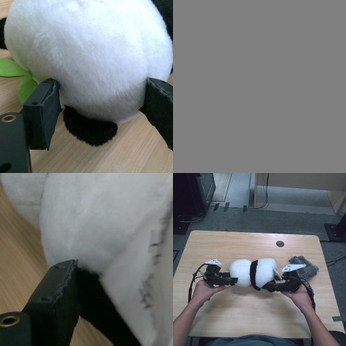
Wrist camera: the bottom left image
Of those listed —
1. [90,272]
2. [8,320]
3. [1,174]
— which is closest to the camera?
[8,320]

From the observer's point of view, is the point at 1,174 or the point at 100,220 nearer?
the point at 100,220

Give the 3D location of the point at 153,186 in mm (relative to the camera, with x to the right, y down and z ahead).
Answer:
(28, -30, 96)

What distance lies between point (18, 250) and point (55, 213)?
146 mm

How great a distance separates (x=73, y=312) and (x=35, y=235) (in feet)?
0.622

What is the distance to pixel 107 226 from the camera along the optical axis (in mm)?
107

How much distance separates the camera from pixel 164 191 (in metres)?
0.093

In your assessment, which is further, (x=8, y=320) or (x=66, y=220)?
(x=66, y=220)

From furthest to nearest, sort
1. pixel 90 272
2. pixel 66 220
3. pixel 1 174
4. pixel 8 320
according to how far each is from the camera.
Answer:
1. pixel 1 174
2. pixel 66 220
3. pixel 90 272
4. pixel 8 320

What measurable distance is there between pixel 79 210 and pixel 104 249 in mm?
23

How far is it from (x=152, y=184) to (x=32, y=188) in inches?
3.83

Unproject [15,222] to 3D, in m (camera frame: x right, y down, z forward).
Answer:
(-0.082, -0.043, 0.290)

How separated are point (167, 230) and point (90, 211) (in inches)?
1.47

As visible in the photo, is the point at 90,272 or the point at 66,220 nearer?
the point at 90,272

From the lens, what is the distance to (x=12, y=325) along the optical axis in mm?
67

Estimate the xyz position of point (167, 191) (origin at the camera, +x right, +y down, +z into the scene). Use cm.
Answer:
(3.2, -2.7, 9.3)

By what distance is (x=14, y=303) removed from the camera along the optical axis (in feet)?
0.749

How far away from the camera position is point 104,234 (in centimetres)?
10.9

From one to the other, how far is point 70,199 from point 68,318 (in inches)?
2.53

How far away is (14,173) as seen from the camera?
169 mm

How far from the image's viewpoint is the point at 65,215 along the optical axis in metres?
0.124

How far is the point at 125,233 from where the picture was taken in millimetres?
103

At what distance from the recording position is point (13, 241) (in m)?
0.273
